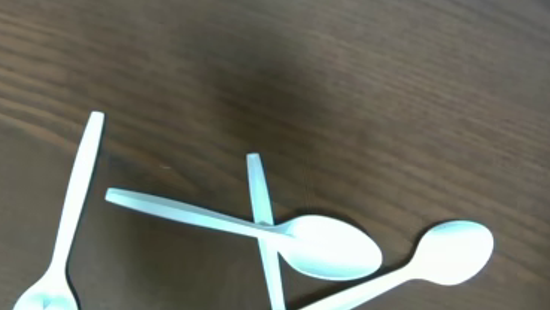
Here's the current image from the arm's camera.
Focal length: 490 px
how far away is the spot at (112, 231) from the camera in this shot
From the viewpoint of this photo, the spot at (112, 231) is 28 cm away.
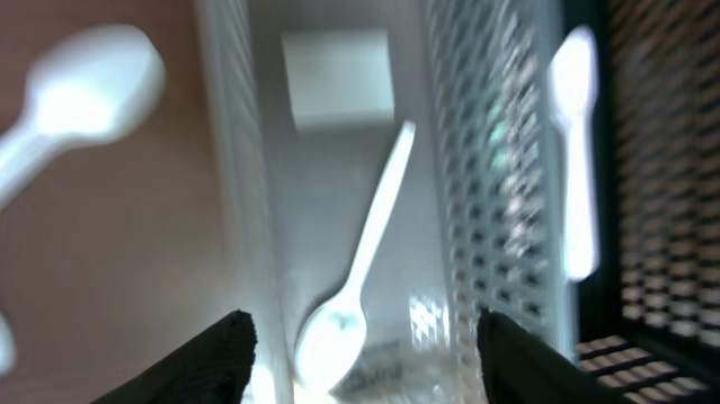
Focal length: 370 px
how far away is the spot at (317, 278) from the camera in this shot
From the viewpoint of this photo, the spot at (317, 278) is 21 cm away.
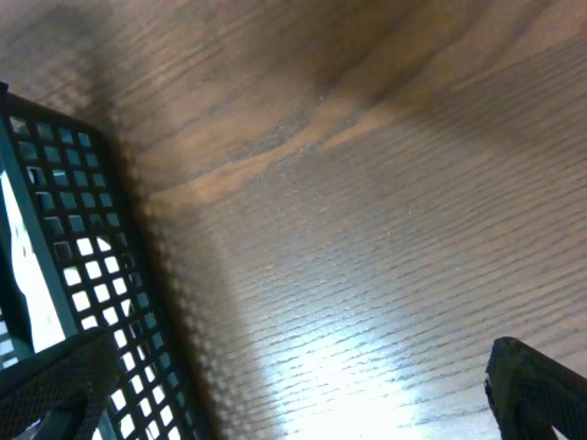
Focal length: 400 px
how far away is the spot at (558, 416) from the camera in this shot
From the viewpoint of this photo, the spot at (558, 416) is 7 cm away.
